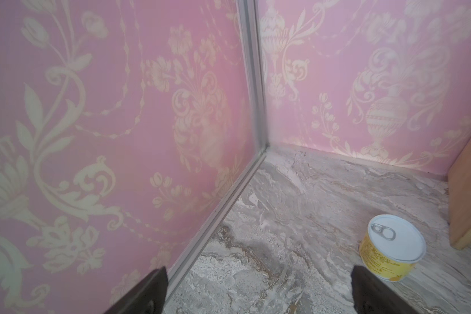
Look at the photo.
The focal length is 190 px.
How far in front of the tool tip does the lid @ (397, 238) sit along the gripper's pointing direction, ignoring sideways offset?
15.0 cm
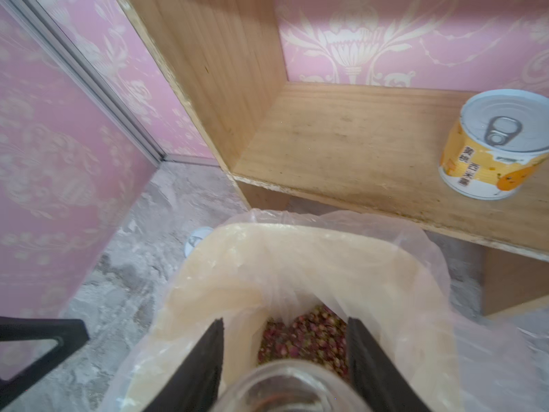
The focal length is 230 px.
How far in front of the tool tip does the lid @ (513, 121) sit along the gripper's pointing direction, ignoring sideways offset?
14.2 cm
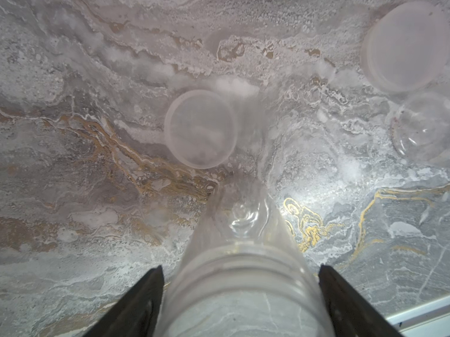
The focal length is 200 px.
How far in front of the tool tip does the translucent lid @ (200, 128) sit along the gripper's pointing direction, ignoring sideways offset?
9.2 cm
